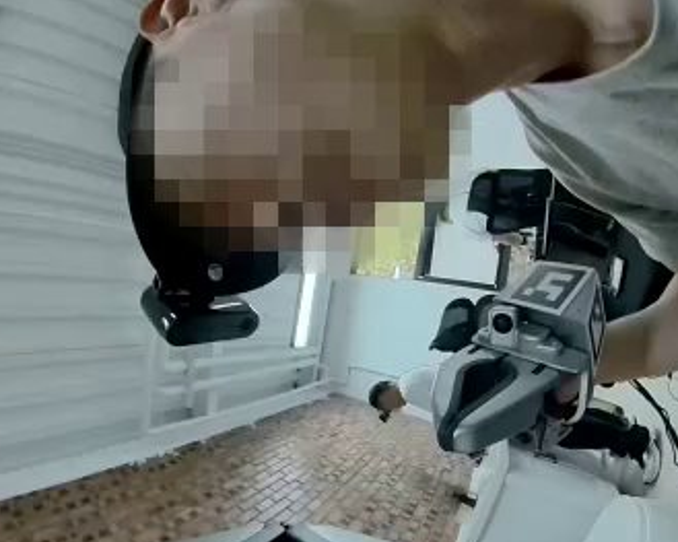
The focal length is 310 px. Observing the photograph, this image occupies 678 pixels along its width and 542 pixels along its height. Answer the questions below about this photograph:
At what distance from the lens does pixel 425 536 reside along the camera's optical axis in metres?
1.170

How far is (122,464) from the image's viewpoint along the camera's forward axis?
1153 mm

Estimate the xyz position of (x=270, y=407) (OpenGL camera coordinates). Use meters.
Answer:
(-0.567, -1.170, -2.468)

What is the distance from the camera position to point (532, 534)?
0.991 m

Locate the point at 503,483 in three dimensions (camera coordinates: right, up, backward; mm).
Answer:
(758, -842, -1099)

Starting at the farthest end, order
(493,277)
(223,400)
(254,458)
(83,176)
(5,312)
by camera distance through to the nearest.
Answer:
(493,277)
(223,400)
(254,458)
(83,176)
(5,312)

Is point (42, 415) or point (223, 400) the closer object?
point (42, 415)

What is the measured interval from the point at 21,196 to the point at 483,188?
2.532 metres

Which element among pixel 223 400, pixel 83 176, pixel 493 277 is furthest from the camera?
pixel 493 277

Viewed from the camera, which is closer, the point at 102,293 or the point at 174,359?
the point at 102,293

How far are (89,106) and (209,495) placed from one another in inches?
86.47

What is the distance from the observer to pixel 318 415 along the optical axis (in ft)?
8.577

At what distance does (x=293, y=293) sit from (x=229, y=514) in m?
2.242

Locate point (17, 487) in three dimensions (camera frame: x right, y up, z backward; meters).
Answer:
(-1.401, -0.874, -0.678)

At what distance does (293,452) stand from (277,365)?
40.05 inches

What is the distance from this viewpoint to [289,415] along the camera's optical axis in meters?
2.495

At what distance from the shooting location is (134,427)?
157.3 centimetres

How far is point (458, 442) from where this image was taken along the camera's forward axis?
0.598ft

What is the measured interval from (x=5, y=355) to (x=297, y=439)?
1.945 metres

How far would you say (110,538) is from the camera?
0.667 m

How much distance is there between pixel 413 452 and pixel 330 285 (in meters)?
2.174

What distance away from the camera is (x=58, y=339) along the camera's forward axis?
121.3cm
